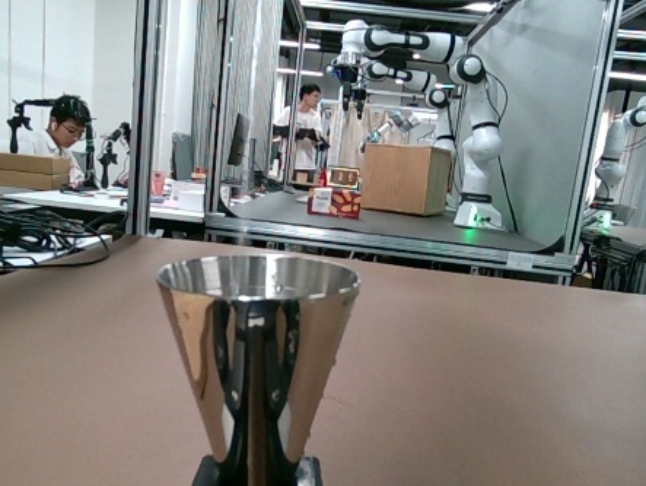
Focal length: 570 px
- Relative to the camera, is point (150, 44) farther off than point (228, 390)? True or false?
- true
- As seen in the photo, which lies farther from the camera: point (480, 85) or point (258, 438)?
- point (480, 85)
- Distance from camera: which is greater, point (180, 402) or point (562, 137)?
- point (562, 137)
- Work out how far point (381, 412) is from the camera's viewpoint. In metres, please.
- approximately 0.470 metres
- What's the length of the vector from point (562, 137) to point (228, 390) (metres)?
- approximately 2.190 metres
